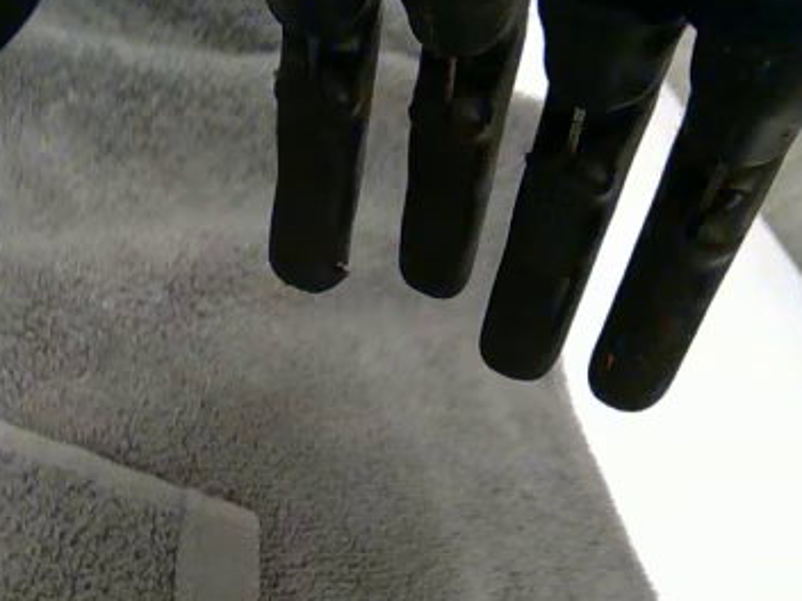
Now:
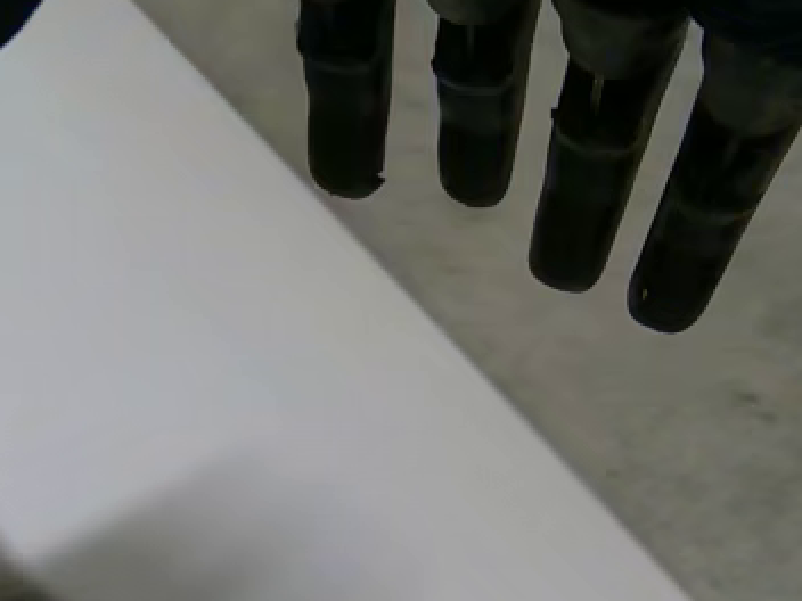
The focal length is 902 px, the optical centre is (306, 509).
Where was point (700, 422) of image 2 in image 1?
out of view
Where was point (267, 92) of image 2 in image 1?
out of view
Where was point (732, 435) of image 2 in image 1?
out of view
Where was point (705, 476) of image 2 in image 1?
out of view
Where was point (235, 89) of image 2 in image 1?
[799, 243]
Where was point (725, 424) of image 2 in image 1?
out of view
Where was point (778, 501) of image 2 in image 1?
out of view
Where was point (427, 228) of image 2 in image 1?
out of view
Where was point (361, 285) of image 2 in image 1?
out of view
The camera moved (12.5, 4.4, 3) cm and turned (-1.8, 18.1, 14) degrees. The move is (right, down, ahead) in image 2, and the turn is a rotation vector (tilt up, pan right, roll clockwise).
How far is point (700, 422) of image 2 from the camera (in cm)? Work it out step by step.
In image 1: out of view, so can't triangulate
Depth by eye ≈ 55.1 cm
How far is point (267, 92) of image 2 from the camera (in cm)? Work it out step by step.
In image 1: out of view, so can't triangulate
Depth by eye ≈ 60.7 cm
